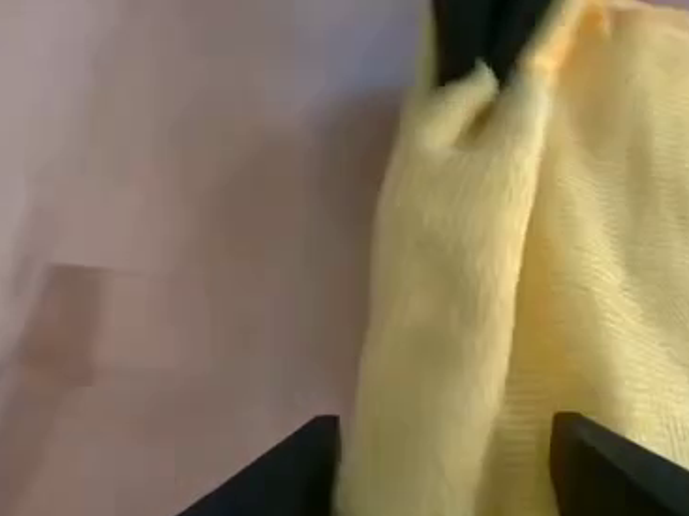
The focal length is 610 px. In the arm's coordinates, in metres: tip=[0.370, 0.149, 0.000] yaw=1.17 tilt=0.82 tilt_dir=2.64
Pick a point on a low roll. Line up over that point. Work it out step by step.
Low roll: at (440, 334)
Spot straight below the gripper: (446, 440)
Gap right in the picture: about -0.002 m
Gap up in the picture: about 0.015 m
Picture right, in the arm's axes = (cos(yaw), sin(yaw)) = (cos(1.17), sin(1.17)) = (0.390, 0.921)
Picture up, in the arm's axes = (-sin(yaw), cos(yaw)) = (-0.921, 0.390)
Move = gap right * picture right + gap up * picture up = -0.002 * (0.390, 0.921) + 0.015 * (-0.921, 0.390) = (-0.015, 0.004) m
New position = tip + move = (0.370, 0.149) + (-0.015, 0.004) = (0.355, 0.153) m
Length of the move = sqrt((-0.015)^2 + 0.004^2) = 0.016 m
Lined up to begin with (within 0.02 m)? 0.016 < 0.02, so yes
